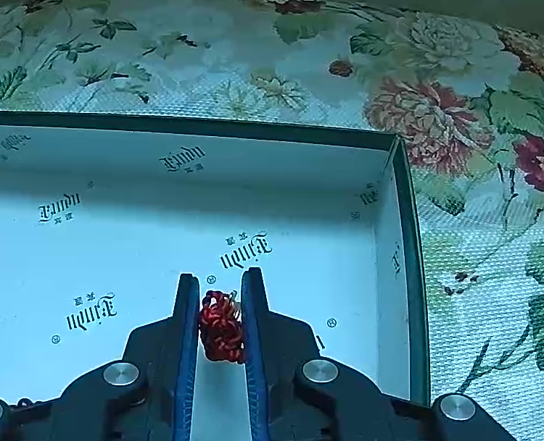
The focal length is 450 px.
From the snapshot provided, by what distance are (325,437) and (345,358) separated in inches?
2.90

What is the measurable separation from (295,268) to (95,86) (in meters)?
0.138

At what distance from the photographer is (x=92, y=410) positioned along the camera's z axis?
0.219 feet

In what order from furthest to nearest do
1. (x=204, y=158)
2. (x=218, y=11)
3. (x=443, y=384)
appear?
1. (x=218, y=11)
2. (x=204, y=158)
3. (x=443, y=384)

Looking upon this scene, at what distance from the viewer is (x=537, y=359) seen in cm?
14.3

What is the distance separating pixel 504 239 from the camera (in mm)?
170

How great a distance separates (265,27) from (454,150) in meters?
0.128

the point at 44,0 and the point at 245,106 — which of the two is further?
the point at 44,0

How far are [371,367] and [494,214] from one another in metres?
0.093

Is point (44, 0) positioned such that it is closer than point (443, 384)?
No

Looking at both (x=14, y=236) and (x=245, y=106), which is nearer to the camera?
(x=14, y=236)

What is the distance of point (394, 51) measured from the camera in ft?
0.835

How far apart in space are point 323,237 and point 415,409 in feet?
0.308

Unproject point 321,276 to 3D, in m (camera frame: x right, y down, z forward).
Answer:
(0.018, 0.020, 0.157)

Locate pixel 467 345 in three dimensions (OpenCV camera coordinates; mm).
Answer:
(71, 46, 147)

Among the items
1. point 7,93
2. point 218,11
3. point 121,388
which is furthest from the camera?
point 218,11

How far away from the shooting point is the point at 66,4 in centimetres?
25.0

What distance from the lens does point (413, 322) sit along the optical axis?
12.0 cm

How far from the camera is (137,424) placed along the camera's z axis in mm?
70

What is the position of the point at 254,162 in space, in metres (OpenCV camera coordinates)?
(-0.006, -0.021, 0.160)

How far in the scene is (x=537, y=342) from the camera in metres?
0.147

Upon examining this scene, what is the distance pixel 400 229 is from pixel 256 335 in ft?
0.217

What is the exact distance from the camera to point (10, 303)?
14.4 cm
